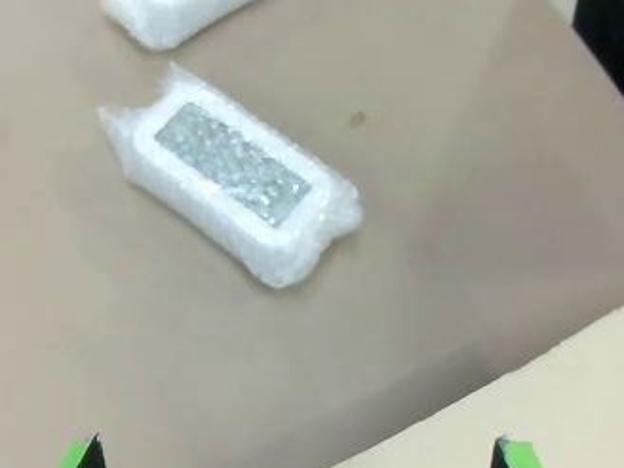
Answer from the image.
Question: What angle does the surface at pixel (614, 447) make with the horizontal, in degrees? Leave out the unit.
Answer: 9

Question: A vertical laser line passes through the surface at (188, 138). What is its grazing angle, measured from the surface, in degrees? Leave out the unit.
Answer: 90

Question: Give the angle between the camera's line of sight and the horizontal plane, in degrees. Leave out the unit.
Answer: 68

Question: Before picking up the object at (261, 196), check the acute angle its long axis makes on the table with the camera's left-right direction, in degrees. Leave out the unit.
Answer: 38

